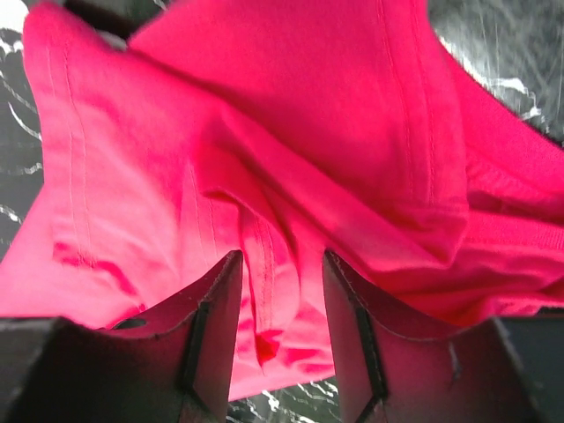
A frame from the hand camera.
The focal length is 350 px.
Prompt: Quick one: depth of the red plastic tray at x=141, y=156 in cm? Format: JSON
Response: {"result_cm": null}

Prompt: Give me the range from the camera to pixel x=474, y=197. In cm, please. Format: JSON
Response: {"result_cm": 13.8}

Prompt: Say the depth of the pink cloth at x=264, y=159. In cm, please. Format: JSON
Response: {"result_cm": 13.3}

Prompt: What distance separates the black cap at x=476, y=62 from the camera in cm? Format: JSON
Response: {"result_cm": null}

